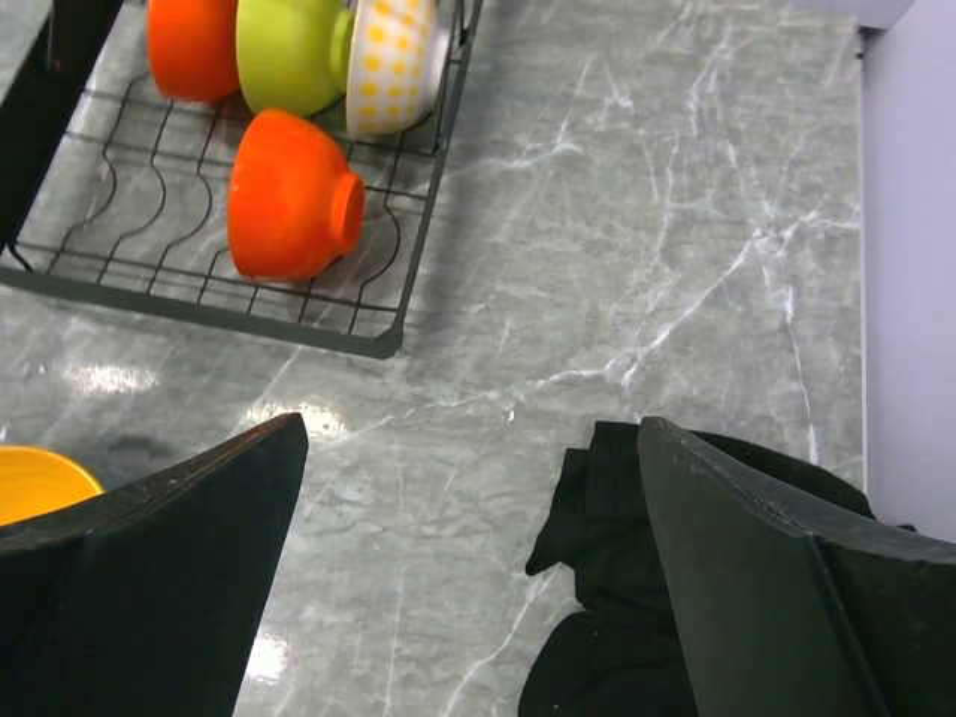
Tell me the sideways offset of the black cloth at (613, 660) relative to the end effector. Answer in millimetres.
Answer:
right by 84 millimetres
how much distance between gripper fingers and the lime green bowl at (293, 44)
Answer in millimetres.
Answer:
340 millimetres
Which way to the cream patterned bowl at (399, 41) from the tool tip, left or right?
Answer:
left
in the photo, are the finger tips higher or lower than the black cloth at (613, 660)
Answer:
higher
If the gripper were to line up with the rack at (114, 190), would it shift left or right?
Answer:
left
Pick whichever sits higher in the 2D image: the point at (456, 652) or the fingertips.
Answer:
the fingertips
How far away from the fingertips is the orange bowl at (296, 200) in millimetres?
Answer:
245 millimetres
